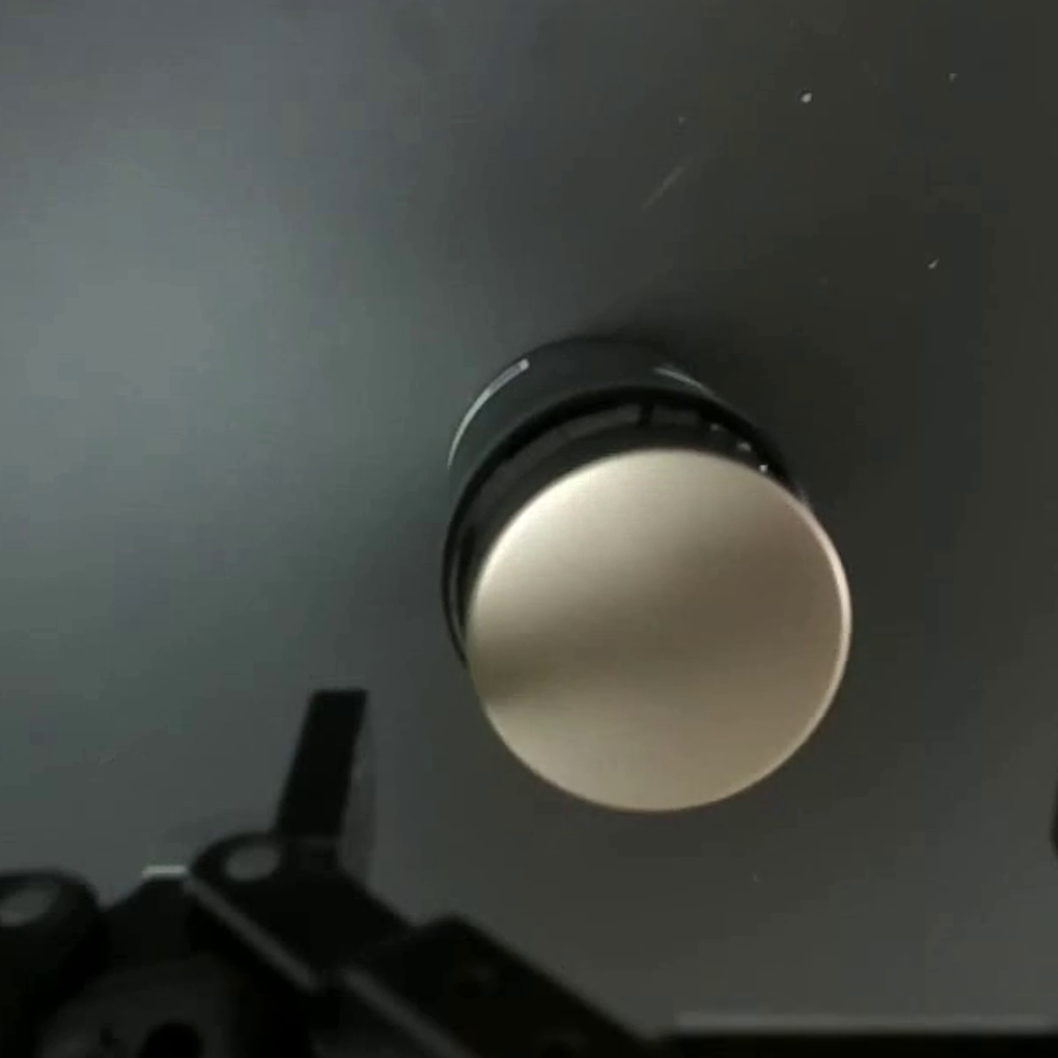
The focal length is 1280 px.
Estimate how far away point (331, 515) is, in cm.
29.5
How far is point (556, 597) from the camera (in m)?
0.178
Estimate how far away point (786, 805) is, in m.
0.319
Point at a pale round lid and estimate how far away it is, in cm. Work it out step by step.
Position in the image: (660, 593)
Opposite edges: (525, 762), (792, 495)
Span in pixels = sqrt((792 - 525)^2 + (762 - 495)^2) = 378 px
Real span ≈ 5.3 cm
Distance = focal length * real span / span in pixels = 1280 * 5.3 / 378 = 17.9 cm
